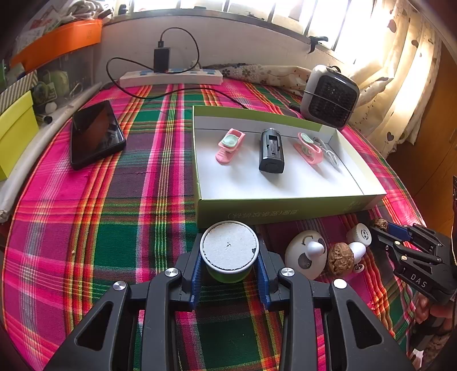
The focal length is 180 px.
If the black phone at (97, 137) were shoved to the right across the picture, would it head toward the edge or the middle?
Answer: The middle.
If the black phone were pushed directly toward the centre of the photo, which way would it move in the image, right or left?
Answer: Right.
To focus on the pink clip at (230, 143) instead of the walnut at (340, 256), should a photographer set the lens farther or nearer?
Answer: Farther.
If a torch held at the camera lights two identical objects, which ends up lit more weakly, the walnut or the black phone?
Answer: The black phone.
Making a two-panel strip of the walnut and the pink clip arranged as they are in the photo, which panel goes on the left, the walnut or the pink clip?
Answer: The pink clip.
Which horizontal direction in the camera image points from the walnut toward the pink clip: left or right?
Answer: Left.
